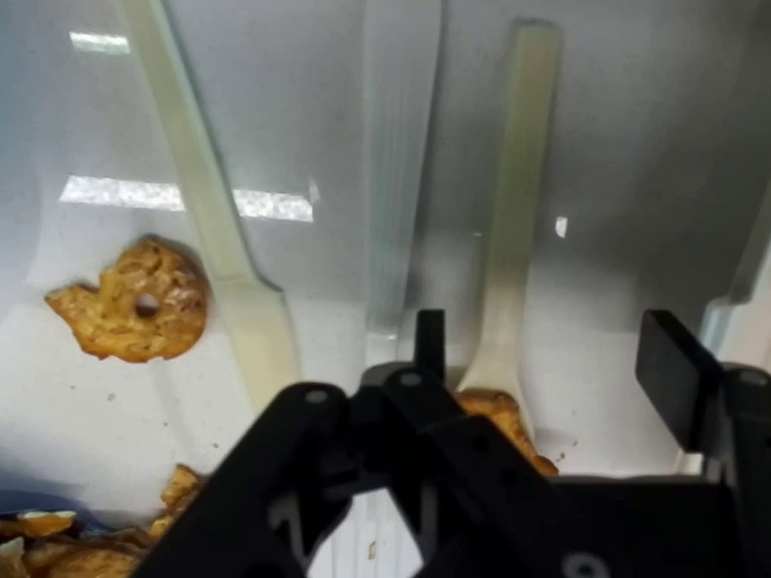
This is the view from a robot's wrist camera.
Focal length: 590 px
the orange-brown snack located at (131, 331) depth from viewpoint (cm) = 16
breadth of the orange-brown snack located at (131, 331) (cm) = 3
